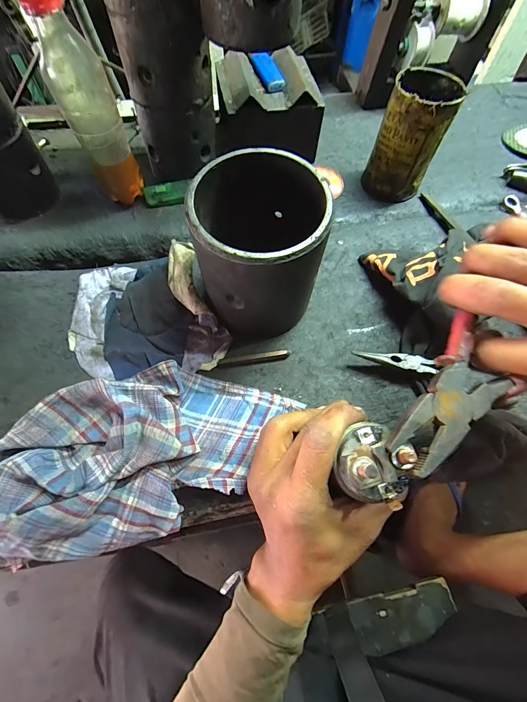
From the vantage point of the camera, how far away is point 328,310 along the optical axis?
351 millimetres

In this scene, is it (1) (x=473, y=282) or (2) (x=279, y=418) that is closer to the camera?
(1) (x=473, y=282)

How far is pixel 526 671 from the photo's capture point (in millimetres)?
279

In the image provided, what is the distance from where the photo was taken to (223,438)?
11.21 inches

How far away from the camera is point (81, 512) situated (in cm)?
23.6

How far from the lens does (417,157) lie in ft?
1.203

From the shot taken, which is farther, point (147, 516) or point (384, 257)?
point (384, 257)

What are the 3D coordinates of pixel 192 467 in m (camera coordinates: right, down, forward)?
(-0.060, 0.100, 0.270)

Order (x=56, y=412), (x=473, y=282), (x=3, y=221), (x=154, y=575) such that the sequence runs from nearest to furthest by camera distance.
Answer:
1. (x=473, y=282)
2. (x=56, y=412)
3. (x=3, y=221)
4. (x=154, y=575)

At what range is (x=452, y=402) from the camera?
18.7 cm

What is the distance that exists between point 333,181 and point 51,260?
342 millimetres

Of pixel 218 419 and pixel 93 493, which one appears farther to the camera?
pixel 218 419

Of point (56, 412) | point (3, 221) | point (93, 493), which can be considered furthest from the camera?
point (3, 221)

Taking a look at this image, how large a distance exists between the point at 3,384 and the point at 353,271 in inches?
15.02

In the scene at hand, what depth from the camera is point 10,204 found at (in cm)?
37.2

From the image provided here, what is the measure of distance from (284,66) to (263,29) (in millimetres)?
152

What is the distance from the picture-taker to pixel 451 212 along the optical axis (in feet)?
1.374

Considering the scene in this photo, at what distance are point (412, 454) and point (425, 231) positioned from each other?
0.329 m

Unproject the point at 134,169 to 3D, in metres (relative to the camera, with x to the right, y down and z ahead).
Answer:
(-0.156, -0.220, 0.384)

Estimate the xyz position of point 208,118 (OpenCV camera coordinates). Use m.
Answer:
(-0.063, -0.266, 0.363)

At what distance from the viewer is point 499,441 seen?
277mm

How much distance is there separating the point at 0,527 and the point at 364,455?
0.815 feet

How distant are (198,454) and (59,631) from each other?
1.032 meters
